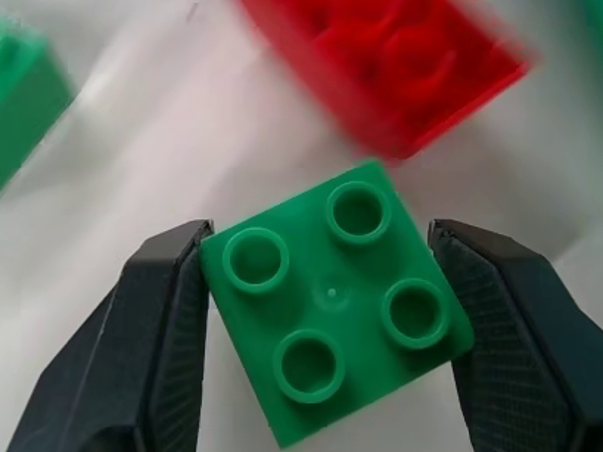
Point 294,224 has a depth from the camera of 9cm.
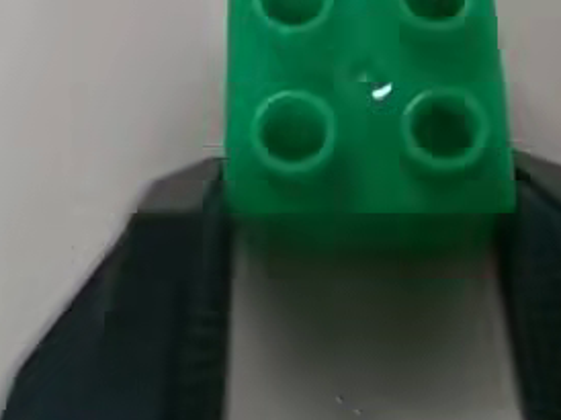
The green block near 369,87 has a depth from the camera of 9cm.
